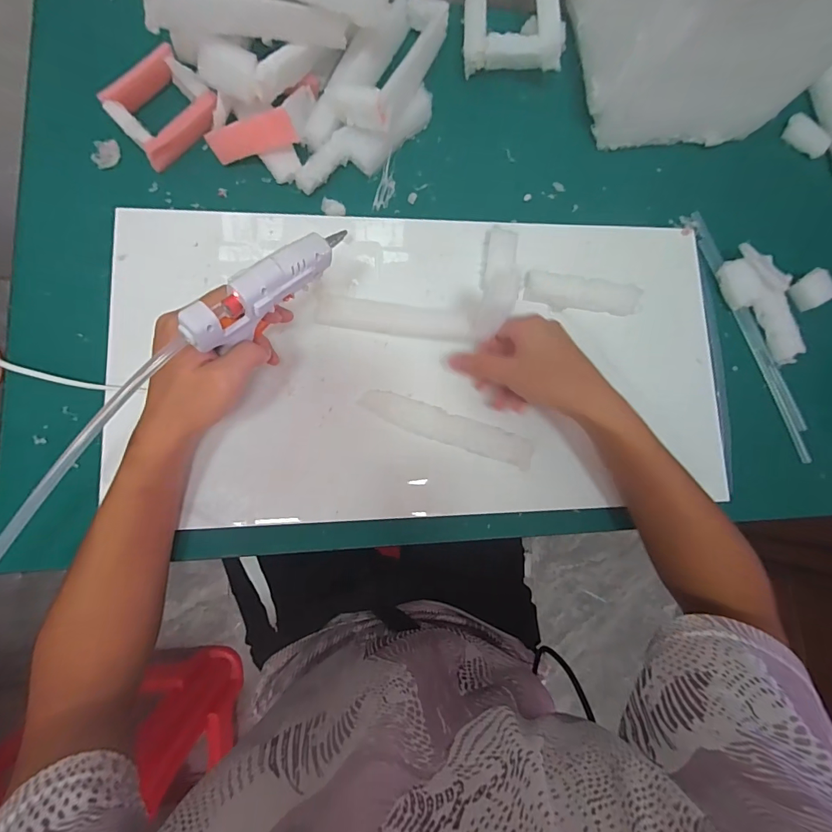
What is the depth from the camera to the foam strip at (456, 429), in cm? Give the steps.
Edges: (360, 399), (531, 456)
True size across the line of sight ≈ 17.2 cm
Size in the image = √((531 − 360)² + (456 − 399)²) = 180 px
Focal length ≈ 420 px
Distance = focal length × true size ÷ size in the image = 420 × 17.2 ÷ 180 = 40.1 cm
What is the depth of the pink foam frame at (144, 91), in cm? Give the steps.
Edges: (130, 68), (195, 144)
True size across the line of sight ≈ 9.7 cm
Size in the image = √((195 − 130)² + (144 − 68)²) = 100 px
Distance = focal length × true size ÷ size in the image = 420 × 9.7 ÷ 100 = 40.7 cm
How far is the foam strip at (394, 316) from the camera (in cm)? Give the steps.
Edges: (315, 309), (473, 329)
True size across the line of sight ≈ 15.7 cm
Size in the image = √((473 − 315)² + (329 − 309)²) = 159 px
Distance = focal length × true size ÷ size in the image = 420 × 15.7 ÷ 159 = 41.5 cm
